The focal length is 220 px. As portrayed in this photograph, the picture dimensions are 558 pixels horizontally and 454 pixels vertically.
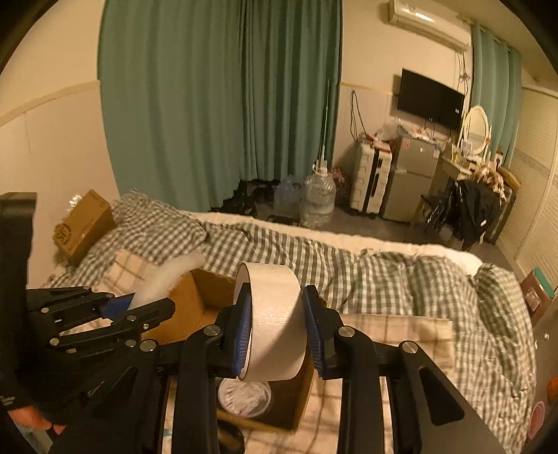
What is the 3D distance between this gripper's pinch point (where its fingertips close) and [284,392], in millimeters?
236

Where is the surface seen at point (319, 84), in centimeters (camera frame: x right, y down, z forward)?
(38.4, -141.2, 164.5)

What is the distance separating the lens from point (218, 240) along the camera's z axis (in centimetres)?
47.7

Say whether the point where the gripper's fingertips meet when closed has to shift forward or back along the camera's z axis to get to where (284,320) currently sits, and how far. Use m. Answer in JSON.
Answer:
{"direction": "back", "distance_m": 0.025}

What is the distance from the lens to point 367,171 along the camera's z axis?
1.593 m

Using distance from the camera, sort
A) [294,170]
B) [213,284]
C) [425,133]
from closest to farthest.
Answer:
[213,284] → [425,133] → [294,170]

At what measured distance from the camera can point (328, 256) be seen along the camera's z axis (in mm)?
481

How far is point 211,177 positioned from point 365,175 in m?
1.245

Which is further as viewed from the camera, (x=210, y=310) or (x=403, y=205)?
(x=403, y=205)

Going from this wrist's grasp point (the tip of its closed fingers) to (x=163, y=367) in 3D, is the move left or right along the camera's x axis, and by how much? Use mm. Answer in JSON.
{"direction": "left", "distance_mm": 43}

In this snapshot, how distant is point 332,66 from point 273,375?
221.4cm

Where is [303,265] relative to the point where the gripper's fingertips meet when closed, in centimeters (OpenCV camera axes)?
(5.2, 2.8, 32.3)

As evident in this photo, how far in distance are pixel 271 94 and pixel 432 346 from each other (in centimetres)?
220.0

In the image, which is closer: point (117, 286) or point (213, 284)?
point (213, 284)

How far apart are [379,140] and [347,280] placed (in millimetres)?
1646

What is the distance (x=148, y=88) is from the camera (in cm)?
73.8

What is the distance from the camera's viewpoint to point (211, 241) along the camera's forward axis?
0.479 m

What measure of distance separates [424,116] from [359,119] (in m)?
0.669

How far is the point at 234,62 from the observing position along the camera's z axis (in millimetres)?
1446

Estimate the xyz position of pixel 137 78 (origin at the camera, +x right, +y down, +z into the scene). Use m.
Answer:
(-0.650, -0.719, 0.631)

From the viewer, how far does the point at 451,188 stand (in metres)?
0.950

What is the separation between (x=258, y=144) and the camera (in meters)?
2.110

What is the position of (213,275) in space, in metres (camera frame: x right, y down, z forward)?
(-0.096, 0.060, 0.306)

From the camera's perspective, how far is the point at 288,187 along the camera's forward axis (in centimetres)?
182.9

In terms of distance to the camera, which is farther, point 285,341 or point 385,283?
point 385,283

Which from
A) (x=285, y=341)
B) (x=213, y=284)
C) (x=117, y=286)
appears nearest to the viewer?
(x=285, y=341)

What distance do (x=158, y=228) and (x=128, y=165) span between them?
1.830 feet
